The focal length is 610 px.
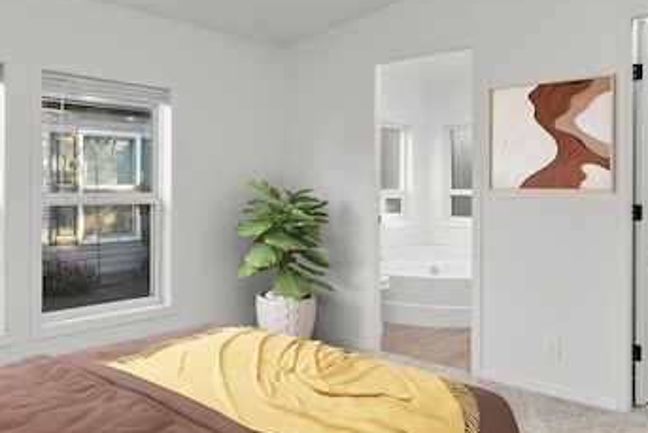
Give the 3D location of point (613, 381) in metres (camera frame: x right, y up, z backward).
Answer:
(1.57, -0.89, -3.42)

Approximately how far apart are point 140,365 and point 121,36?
2410mm

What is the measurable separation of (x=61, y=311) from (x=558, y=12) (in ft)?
11.4

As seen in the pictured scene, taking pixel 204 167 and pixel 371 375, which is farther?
pixel 204 167

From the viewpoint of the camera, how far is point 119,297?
13.4ft

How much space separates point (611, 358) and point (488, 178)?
1.22 m

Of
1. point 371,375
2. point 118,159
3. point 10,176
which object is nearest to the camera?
point 371,375

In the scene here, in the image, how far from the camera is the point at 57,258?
12.2 feet

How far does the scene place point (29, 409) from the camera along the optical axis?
5.68 feet

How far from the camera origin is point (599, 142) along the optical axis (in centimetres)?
341

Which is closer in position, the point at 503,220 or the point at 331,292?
the point at 503,220

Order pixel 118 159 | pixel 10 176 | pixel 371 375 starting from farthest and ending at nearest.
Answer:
1. pixel 118 159
2. pixel 10 176
3. pixel 371 375

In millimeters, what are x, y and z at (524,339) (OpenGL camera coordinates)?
(1199, -734, -3736)

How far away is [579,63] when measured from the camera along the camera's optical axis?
3459mm

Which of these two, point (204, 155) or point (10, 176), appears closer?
point (10, 176)

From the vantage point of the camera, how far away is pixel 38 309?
3.50 meters

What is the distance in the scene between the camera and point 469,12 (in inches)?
152

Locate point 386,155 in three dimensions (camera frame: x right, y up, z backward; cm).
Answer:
(70, 70, -694)

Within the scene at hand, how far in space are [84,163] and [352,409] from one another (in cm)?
273

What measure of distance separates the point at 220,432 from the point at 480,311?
2.62 meters

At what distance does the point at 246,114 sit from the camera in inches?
182

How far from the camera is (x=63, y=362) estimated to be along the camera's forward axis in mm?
2194

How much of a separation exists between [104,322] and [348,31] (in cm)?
266
